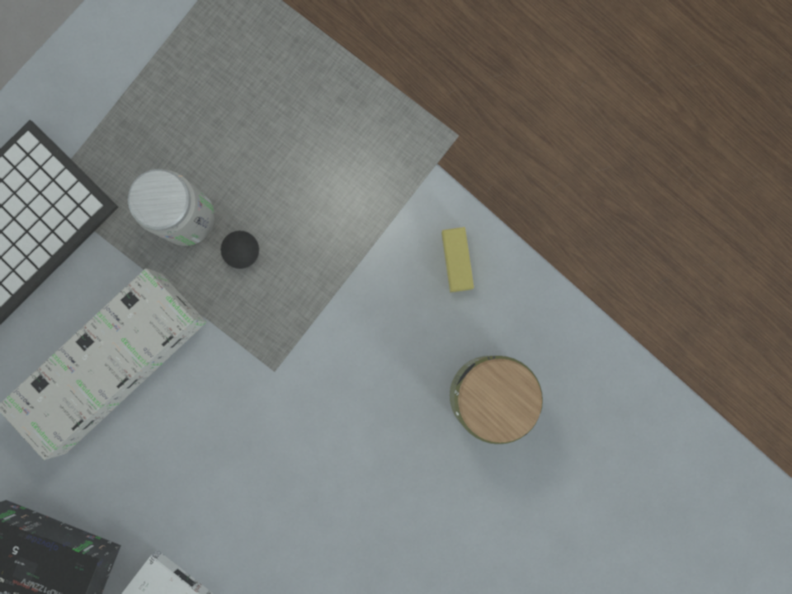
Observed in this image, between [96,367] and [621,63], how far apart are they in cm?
126.1

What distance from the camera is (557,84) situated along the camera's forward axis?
6.295 ft

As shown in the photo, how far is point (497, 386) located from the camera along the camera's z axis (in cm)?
95.2

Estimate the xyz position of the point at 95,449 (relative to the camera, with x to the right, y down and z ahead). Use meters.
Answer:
(-0.314, 0.159, 1.075)

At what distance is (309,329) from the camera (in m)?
1.081

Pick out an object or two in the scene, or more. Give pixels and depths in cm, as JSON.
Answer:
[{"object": "block", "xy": [457, 259], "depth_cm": 105.7}, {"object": "box", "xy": [101, 365], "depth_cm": 101.1}]

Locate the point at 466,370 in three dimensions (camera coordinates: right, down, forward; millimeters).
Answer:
(66, 70, 971)

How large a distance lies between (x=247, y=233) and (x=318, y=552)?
33.7 centimetres

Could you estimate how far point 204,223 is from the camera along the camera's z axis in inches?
40.85

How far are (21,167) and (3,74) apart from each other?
0.664 meters

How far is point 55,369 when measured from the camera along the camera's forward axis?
1.011 m

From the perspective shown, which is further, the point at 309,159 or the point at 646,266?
the point at 646,266

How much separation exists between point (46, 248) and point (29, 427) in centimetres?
18.8

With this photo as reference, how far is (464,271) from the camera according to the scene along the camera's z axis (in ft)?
3.465

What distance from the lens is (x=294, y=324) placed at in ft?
3.544

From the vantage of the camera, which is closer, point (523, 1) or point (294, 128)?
point (294, 128)

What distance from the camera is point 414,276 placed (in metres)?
1.084

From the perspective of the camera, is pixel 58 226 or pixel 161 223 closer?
pixel 161 223
